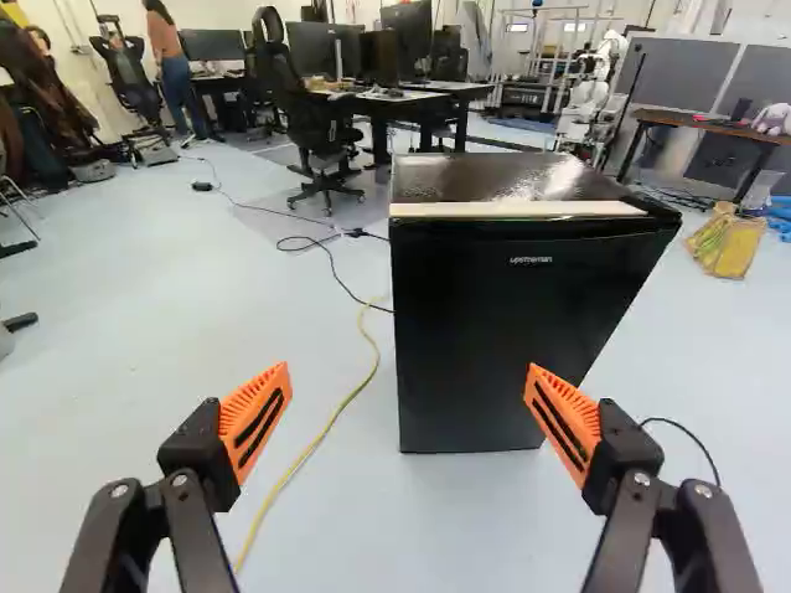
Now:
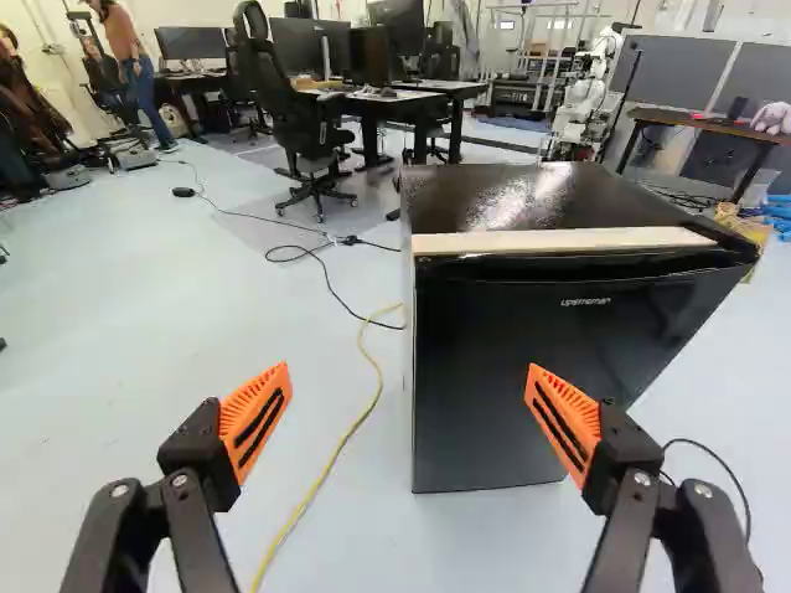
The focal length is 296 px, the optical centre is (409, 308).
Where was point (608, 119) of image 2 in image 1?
[612, 120]
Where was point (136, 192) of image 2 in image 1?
[158, 186]
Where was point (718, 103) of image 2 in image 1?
[722, 105]
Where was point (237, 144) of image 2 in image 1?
[253, 143]
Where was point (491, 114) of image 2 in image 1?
[500, 116]
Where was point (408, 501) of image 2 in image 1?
[397, 461]
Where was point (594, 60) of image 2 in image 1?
[598, 62]
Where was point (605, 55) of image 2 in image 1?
[609, 57]
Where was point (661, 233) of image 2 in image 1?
[603, 206]
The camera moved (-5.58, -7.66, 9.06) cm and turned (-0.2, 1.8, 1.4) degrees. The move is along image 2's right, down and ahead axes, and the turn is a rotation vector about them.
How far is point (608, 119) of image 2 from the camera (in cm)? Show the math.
Match in image 1: (612, 120)
Lens distortion: small
Corrected for the turn = (612, 120) rotated by (0.2, -1.8, -1.4) degrees = (595, 118)
Disparity in x = 595 - 608 = -13 px
Pixels from centre = 595 - 409 = 186 px
Depth = (focal length · move right - pixels from centre · move ahead) / disparity = (296 · (-5.58) - 186 · 9.06) / (-13) = (-1651.68 - 1685.16) / (-13) = -3336.84 / (-13) = 256.7 cm
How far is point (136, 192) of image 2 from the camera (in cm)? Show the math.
Match in image 1: (158, 186)
Lens distortion: small
Corrected for the turn = (158, 186) rotated by (0.2, -1.8, -1.4) degrees = (138, 188)
Disparity in y = 188 - 192 = -4 px, too small to triangulate
Estimated depth ≈ 282.0 cm
